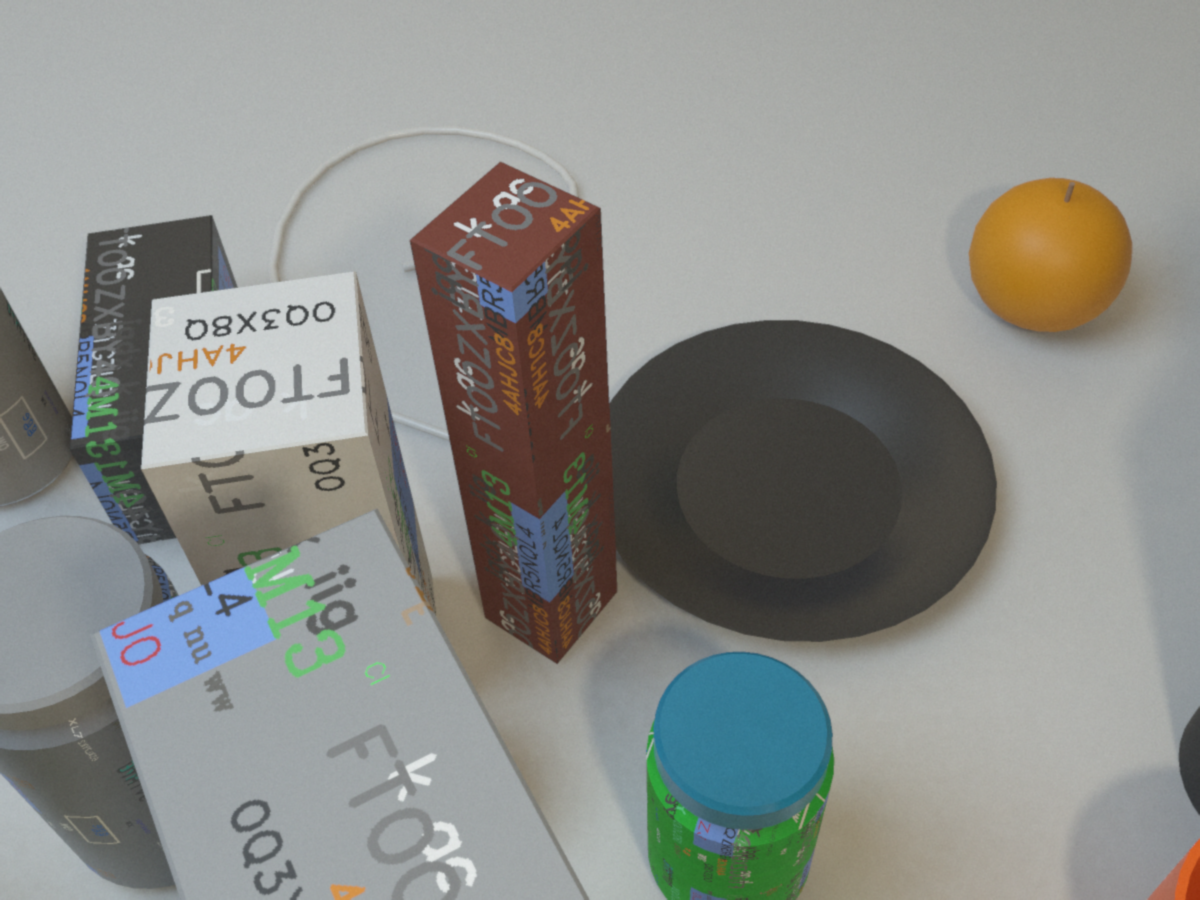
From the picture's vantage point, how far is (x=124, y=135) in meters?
0.77

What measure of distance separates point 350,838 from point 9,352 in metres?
0.44

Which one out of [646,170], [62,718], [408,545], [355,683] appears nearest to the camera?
[355,683]

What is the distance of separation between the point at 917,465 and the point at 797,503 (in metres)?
0.06

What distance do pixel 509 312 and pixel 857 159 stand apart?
0.41 metres

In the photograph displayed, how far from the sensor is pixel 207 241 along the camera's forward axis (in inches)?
23.76

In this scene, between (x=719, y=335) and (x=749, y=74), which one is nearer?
(x=719, y=335)

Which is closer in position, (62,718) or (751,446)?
(62,718)

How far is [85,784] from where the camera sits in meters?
0.41

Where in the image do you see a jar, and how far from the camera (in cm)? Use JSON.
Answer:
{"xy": [737, 780], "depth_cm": 39.7}

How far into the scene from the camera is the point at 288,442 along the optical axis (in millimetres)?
382

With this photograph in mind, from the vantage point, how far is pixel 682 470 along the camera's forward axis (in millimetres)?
599

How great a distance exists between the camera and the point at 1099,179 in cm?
71.8

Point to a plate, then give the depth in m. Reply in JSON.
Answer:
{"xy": [797, 480], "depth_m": 0.593}

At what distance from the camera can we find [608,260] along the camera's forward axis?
691mm

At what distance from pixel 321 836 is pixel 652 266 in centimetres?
52.5

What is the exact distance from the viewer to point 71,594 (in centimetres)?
40.1

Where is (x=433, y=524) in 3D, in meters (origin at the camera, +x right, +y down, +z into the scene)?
(-0.075, 0.034, 0.590)

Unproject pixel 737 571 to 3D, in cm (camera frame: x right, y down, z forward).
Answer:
(5.9, 5.2, 56.2)
